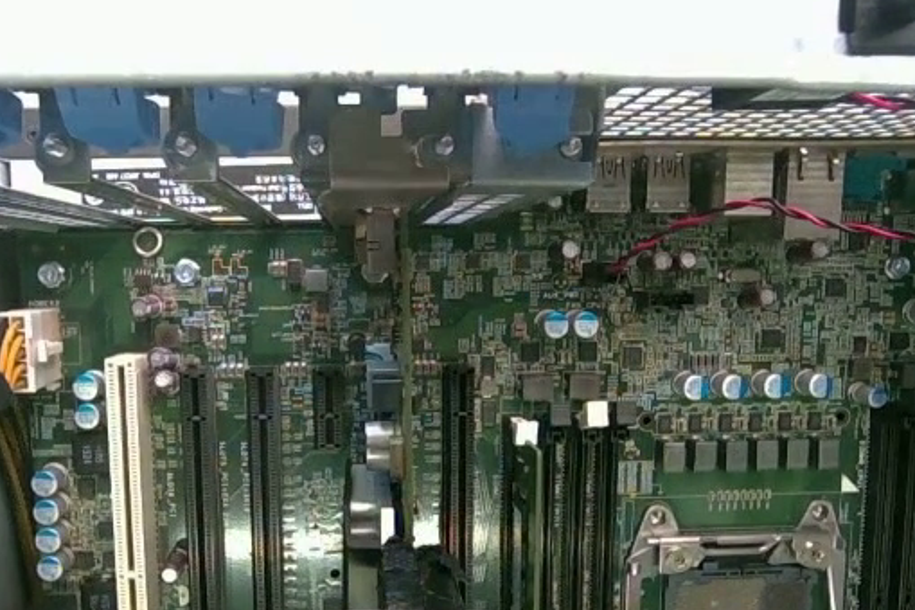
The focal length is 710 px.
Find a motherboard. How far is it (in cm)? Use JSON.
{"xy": [626, 438], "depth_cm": 22.1}
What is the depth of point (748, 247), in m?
0.226
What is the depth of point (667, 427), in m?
0.230
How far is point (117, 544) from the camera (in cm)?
21.5
